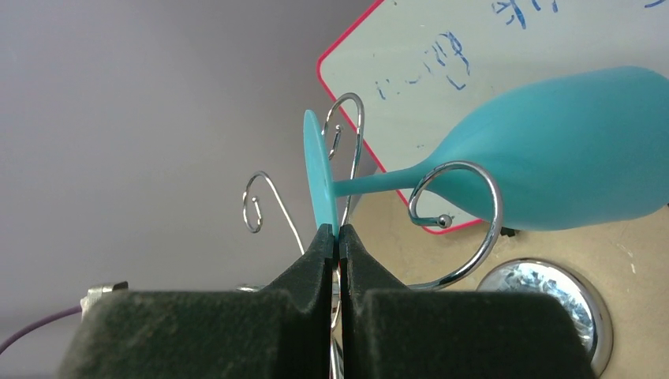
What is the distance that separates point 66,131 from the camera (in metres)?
0.472

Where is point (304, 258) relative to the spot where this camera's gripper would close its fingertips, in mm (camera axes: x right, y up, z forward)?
(-9, -4, -47)

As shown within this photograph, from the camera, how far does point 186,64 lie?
1.649 ft

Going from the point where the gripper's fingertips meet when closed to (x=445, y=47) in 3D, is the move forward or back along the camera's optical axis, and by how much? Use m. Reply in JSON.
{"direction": "forward", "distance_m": 0.220}

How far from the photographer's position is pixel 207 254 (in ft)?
2.137

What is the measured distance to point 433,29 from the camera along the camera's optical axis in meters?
0.367

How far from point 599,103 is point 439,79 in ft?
0.853

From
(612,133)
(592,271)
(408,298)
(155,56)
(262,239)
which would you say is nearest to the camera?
(408,298)

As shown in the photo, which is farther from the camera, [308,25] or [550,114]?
[308,25]

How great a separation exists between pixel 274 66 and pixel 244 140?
0.134 meters

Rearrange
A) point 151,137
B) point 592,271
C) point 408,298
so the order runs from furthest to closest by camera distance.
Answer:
point 151,137 → point 592,271 → point 408,298

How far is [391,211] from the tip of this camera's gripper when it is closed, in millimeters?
487

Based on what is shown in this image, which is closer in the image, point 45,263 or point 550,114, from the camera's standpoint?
point 550,114

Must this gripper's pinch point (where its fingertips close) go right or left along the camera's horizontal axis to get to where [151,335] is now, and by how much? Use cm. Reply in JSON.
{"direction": "left", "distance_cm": 1.6}

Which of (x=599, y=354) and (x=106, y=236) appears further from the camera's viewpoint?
(x=106, y=236)

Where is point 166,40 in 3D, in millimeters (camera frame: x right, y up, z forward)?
(-246, 218, 480)

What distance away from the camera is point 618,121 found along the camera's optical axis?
0.144m

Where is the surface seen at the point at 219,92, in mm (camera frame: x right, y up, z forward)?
(-192, 162, 540)

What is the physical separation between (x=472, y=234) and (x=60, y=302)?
67.0 centimetres

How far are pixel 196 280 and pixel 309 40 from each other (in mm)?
491

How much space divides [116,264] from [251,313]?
67.2 centimetres

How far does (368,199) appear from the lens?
27.01 inches

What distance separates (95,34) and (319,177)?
1.539 feet

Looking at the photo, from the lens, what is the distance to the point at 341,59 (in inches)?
17.22

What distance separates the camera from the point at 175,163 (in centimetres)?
55.4

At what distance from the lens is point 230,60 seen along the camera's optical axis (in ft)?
1.727

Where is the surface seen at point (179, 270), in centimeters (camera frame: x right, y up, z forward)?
(-30.2, -14.1, 63.8)
